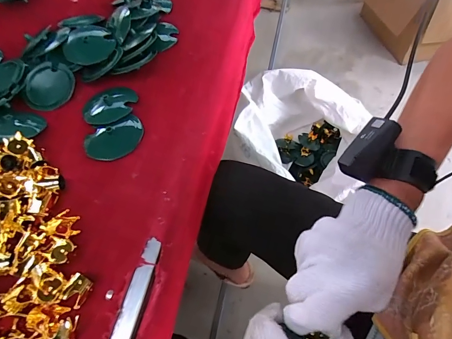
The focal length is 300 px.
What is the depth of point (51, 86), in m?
0.436
